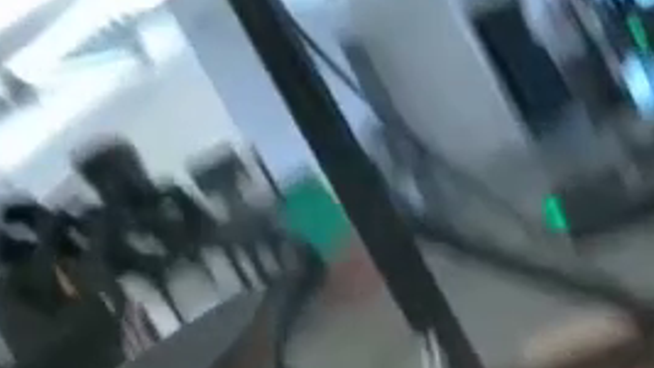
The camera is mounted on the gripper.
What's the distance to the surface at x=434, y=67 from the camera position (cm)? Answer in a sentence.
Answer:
The camera sees the surface at x=434, y=67 at a depth of 443.8 centimetres.
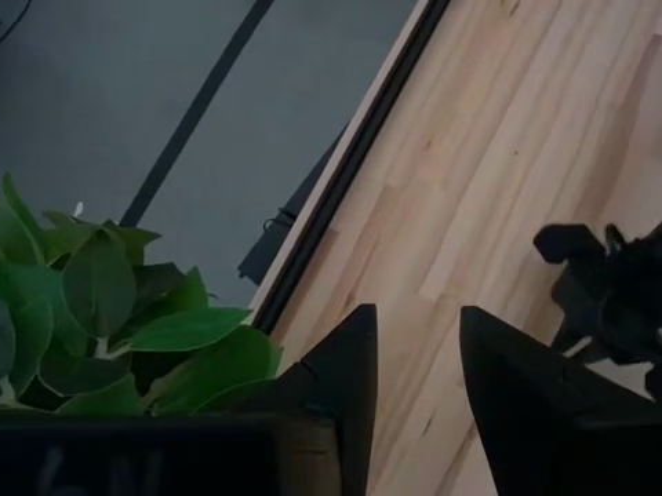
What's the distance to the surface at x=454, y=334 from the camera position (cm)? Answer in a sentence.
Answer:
The camera sees the surface at x=454, y=334 at a depth of 46.7 centimetres.
